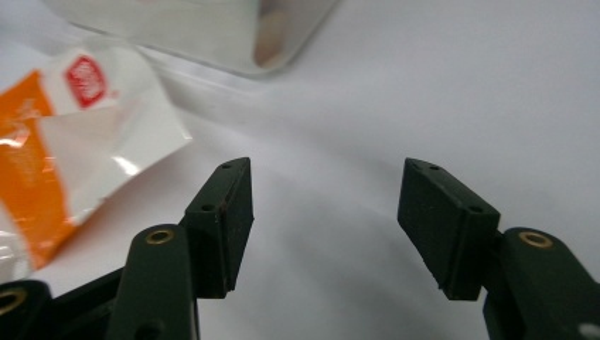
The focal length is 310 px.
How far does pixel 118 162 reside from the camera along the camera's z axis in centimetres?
12.1

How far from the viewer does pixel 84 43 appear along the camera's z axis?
0.650 feet

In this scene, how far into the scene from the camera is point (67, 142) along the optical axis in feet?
0.445

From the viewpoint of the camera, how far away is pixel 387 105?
0.145 metres

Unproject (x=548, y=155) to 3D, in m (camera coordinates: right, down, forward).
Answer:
(0.097, -0.006, 0.118)

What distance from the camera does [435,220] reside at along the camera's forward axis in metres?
0.078

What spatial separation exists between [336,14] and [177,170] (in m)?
0.129

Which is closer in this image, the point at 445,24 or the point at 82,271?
the point at 82,271

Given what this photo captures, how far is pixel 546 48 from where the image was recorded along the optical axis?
0.473 feet

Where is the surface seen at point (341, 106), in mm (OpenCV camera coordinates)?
(20, -30, 149)

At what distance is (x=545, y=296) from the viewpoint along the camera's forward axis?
50 mm

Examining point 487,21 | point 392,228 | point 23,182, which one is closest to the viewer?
point 392,228

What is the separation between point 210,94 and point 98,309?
0.423 ft

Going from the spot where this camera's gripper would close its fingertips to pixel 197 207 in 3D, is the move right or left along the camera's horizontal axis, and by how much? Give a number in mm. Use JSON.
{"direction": "left", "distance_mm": 32}

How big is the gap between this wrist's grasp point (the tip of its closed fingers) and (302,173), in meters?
0.024

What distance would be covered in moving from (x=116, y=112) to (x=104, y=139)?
0.078 feet

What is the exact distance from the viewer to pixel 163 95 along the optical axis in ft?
0.446

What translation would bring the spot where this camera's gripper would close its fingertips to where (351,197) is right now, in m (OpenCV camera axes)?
(0.012, 0.005, 0.013)

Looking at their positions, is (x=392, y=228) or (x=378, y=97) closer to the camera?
(x=392, y=228)

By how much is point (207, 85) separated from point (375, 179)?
109 millimetres

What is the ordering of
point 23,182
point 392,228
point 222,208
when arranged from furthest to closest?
point 23,182, point 392,228, point 222,208

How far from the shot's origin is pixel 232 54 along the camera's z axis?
0.513 ft

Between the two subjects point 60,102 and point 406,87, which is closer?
point 406,87

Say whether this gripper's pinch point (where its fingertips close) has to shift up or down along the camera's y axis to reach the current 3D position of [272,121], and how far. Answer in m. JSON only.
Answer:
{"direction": "up", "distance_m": 0.031}

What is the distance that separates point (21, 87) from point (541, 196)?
0.286 metres

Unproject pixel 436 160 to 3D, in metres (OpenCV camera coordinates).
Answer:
(0.056, -0.004, 0.126)

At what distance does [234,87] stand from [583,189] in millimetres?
160
